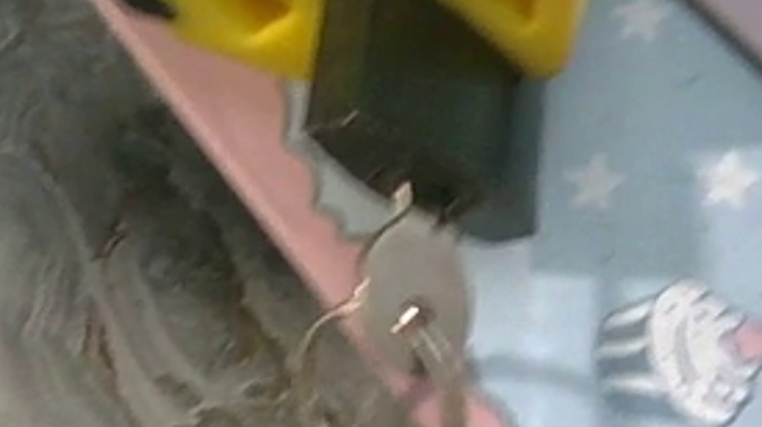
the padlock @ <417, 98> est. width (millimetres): 20
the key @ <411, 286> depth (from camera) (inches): 4.6
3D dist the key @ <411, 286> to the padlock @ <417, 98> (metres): 0.021
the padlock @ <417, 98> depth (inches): 4.3
